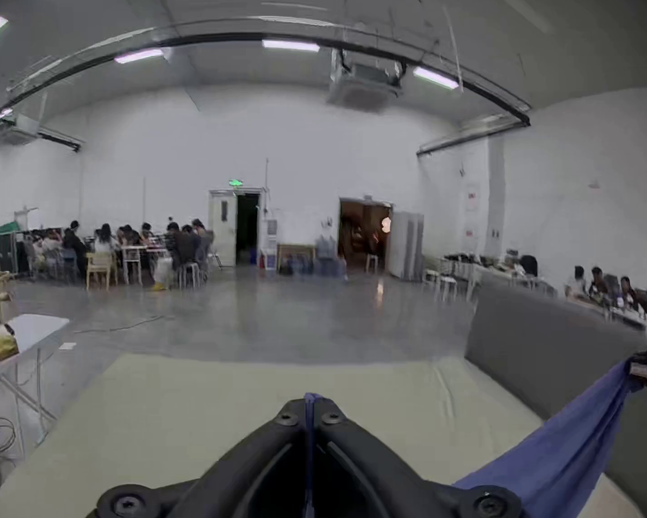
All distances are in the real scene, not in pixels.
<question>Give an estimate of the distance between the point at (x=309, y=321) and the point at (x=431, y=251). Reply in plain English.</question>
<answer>5.7 m or so.</answer>
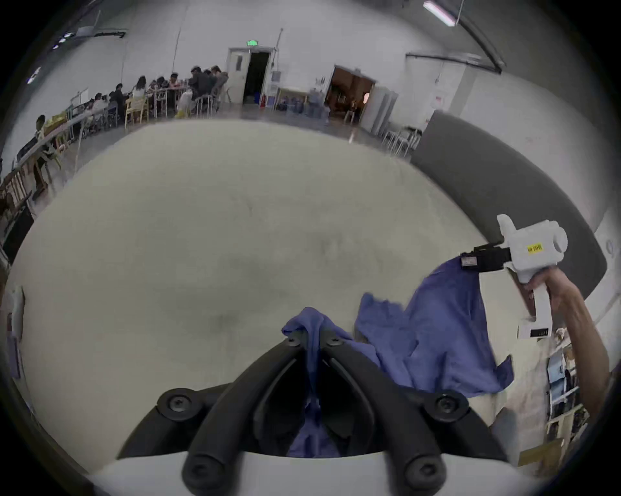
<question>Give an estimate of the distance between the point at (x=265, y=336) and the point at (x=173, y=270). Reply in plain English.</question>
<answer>0.2 m or so.</answer>
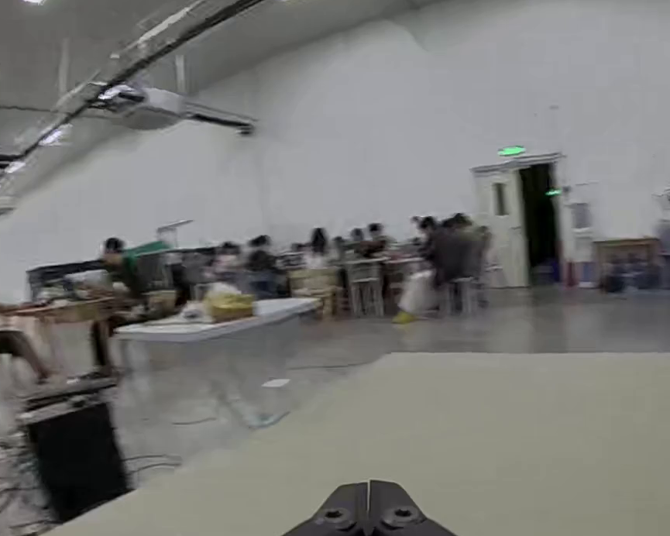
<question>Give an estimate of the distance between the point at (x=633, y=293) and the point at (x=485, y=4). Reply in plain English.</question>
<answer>5.4 m or so.</answer>
